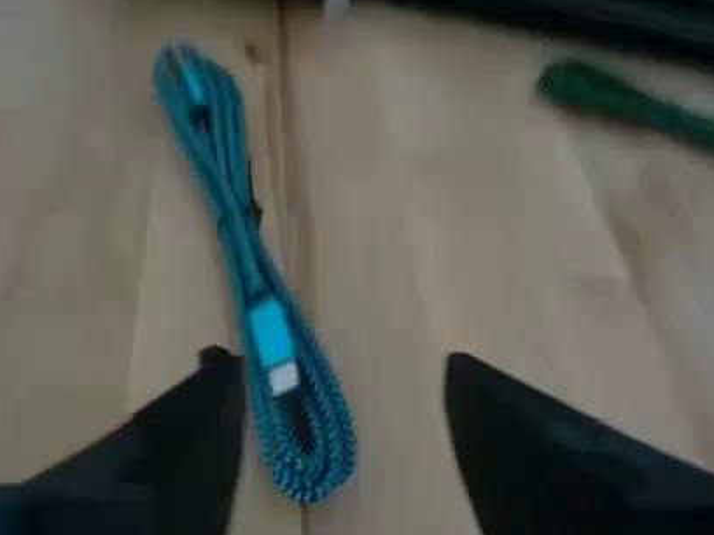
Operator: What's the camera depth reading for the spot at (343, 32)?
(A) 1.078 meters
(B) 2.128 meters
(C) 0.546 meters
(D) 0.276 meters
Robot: (D) 0.276 meters
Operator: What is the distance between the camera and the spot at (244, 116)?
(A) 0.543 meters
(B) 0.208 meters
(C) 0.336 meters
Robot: (B) 0.208 meters
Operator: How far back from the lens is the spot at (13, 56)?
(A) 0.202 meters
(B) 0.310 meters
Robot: (A) 0.202 meters
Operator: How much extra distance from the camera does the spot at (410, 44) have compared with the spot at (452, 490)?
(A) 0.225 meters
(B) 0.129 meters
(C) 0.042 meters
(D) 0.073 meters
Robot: (B) 0.129 meters
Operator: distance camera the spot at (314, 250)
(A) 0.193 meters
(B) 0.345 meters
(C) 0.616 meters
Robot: (A) 0.193 meters
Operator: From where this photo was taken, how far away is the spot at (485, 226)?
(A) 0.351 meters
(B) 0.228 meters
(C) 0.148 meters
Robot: (B) 0.228 meters
